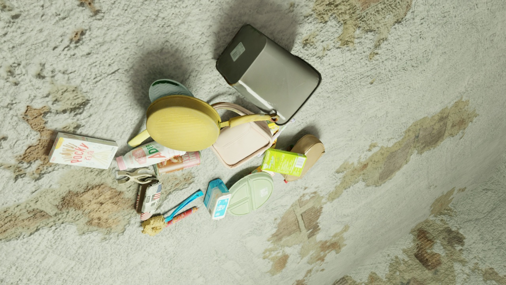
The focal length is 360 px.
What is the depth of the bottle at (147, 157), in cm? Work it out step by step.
Edges: (119, 169), (179, 150)
Actual size parallel to the image plane ≈ 18.5 cm
Apparent size = √((179 − 119)² + (169 − 150)²) = 63 px
Depth = focal length × actual size ÷ apparent size = 360 × 18.5 ÷ 63 = 105.7 cm
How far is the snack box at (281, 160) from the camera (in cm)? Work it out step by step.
Edges: (263, 158), (303, 166)
Actual size parallel to the image plane ≈ 15.3 cm
Apparent size = √((303 − 263)² + (166 − 158)²) = 41 px
Depth = focal length × actual size ÷ apparent size = 360 × 15.3 ÷ 41 = 134.3 cm
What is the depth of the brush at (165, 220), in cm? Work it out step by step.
Edges: (142, 230), (203, 195)
Actual size parallel to the image plane ≈ 25.7 cm
Apparent size = √((203 − 142)² + (230 − 195)²) = 70 px
Depth = focal length × actual size ÷ apparent size = 360 × 25.7 ÷ 70 = 132.2 cm
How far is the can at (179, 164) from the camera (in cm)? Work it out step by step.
Edges: (154, 169), (200, 156)
Actual size parallel to the image plane ≈ 15.4 cm
Apparent size = √((200 − 154)² + (169 − 156)²) = 48 px
Depth = focal length × actual size ÷ apparent size = 360 × 15.4 ÷ 48 = 115.5 cm
